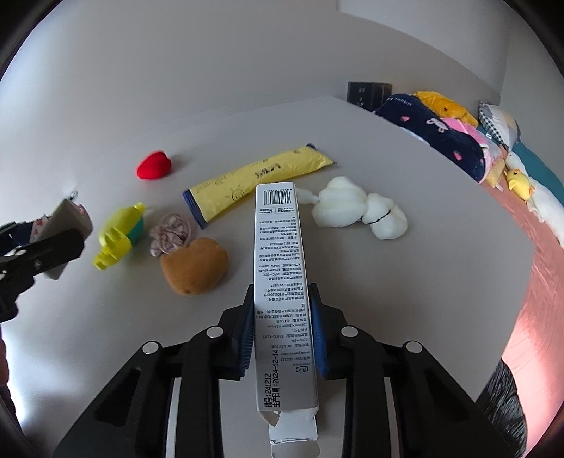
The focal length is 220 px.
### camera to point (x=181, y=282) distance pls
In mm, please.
Its depth is about 119 mm.

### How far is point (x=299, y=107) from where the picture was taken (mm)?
349 mm from the camera.

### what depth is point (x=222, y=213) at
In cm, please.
Looks like 18.4 cm.

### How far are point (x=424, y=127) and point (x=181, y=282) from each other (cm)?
Close to 49.6 cm.

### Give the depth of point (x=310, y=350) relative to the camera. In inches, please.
Somewhere near 3.4 in.

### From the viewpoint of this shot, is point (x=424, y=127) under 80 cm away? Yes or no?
Yes

